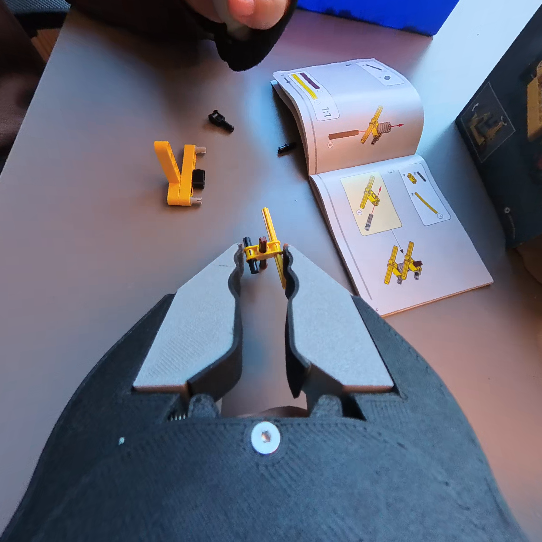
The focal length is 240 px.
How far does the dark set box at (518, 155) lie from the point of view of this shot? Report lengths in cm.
18.4 centimeters

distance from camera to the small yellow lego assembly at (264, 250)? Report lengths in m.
0.143 meters

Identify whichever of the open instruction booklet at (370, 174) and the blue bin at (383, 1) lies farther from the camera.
The blue bin

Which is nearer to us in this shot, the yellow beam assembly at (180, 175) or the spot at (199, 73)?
The yellow beam assembly at (180, 175)

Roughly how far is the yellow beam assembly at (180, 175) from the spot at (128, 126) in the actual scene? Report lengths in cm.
7.7 centimeters

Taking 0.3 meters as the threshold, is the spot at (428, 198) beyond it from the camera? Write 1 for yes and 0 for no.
0

